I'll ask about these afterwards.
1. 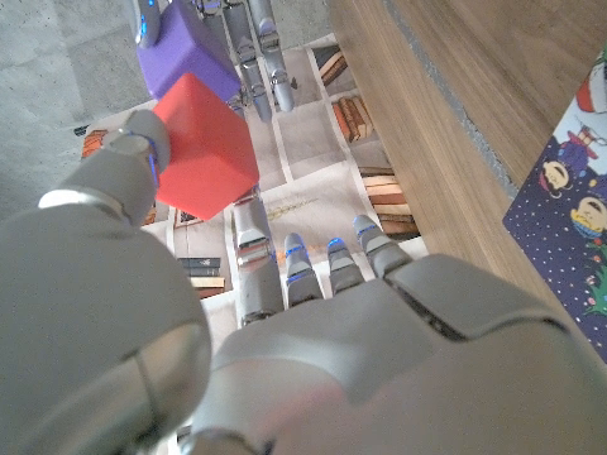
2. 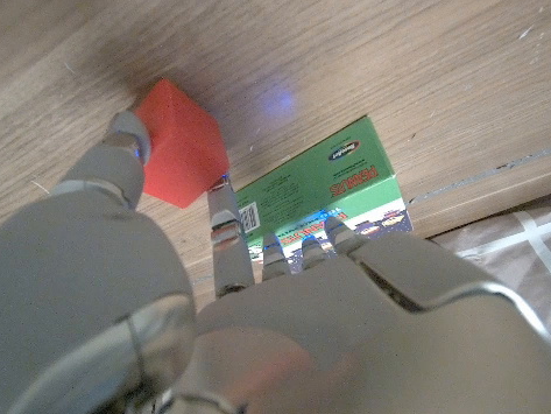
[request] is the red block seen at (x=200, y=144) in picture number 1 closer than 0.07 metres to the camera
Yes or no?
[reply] No
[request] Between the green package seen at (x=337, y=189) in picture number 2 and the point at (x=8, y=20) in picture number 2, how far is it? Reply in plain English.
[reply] Approximately 0.19 metres.
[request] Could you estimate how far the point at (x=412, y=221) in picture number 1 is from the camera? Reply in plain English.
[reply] It's roughly 0.58 metres from the lens.
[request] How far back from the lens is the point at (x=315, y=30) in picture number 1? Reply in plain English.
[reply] 0.87 metres from the camera.
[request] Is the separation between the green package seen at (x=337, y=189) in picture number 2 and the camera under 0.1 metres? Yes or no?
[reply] No
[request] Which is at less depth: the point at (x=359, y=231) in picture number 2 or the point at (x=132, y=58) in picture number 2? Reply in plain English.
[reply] The point at (x=132, y=58) in picture number 2, I think.
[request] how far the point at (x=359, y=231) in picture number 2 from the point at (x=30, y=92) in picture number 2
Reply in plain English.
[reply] Close to 0.26 metres.
